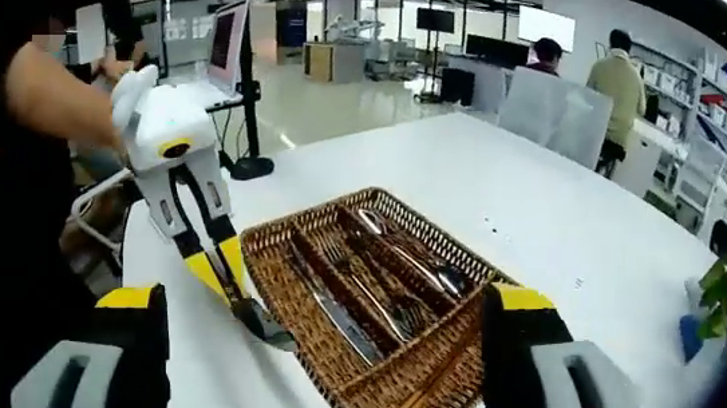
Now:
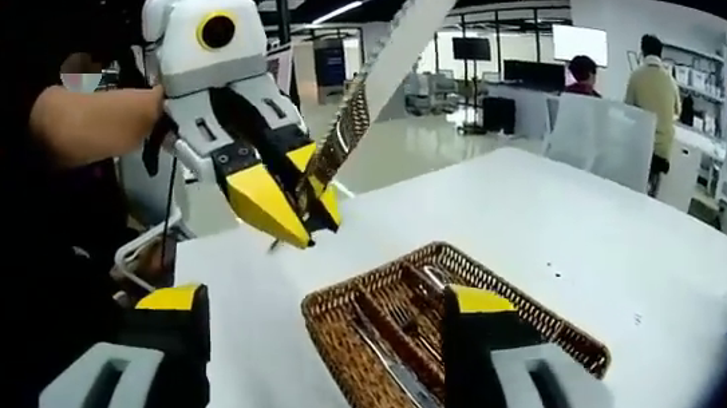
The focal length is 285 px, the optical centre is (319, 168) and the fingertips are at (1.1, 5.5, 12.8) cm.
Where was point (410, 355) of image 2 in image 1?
[341, 290]
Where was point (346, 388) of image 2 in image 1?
[278, 318]
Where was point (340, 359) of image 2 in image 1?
[274, 291]
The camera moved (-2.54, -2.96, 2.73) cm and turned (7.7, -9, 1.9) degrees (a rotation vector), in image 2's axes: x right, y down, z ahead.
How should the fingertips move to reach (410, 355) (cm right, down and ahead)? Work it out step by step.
Same point in image 1: (341, 290)
Lens distortion: too large to triangulate
Depth ≈ 26.5 cm
Right of the camera ≈ 10.5 cm
Down from the camera ≈ 21.6 cm
Offset = (right, down, depth) - fingertips = (10.5, 21.6, 26.5) - (1.1, 5.5, 12.8) = (9.4, 16.1, 13.7) cm
Would closing now pinch that exact spot? no
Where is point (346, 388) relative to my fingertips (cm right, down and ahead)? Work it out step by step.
Same point in image 1: (278, 318)
Lens distortion: too large to triangulate
Depth ≈ 23.9 cm
Right of the camera ≈ 2.8 cm
Down from the camera ≈ 23.9 cm
Offset = (right, down, depth) - fingertips = (2.8, 23.9, 23.9) - (1.1, 5.5, 12.8) = (1.7, 18.4, 11.1) cm
Would closing now pinch that exact spot? no
